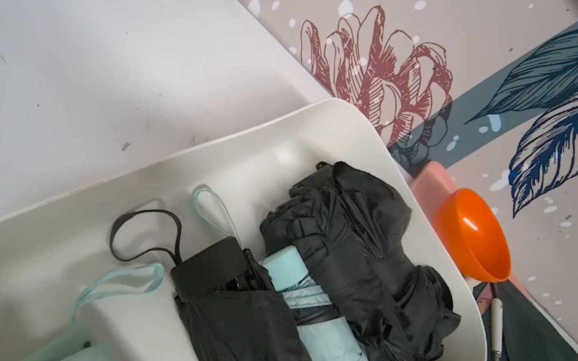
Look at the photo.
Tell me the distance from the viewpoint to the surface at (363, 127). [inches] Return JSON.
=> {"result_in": 13.8}
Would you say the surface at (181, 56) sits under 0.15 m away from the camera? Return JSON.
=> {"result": false}
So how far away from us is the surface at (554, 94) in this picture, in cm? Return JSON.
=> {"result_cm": 50.7}
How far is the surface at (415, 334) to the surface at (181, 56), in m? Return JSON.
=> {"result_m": 0.325}
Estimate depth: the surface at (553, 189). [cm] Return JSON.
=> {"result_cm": 59.0}
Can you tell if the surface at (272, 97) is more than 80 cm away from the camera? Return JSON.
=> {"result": false}
